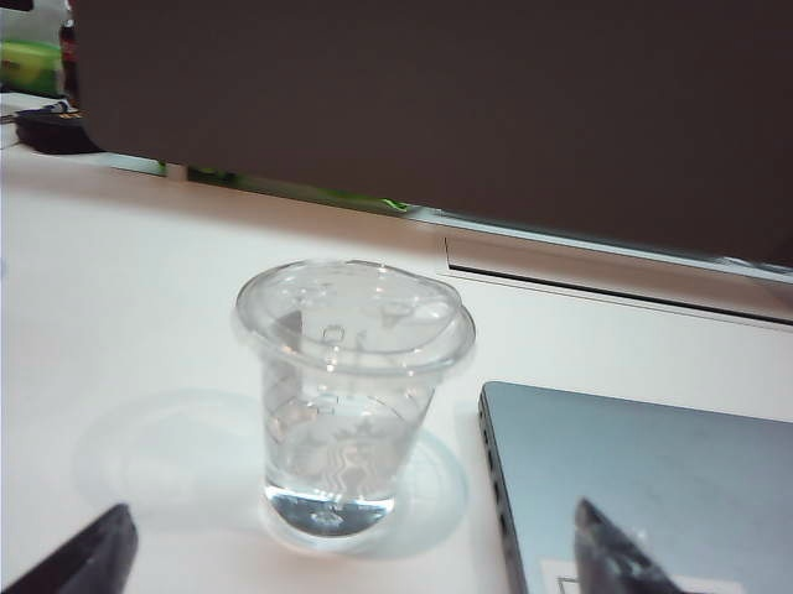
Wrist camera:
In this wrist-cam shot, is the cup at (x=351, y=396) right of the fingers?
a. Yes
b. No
b

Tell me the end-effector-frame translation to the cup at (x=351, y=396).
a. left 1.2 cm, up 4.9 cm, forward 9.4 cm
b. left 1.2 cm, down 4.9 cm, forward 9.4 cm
b

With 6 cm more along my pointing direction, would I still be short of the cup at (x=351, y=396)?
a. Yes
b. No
a

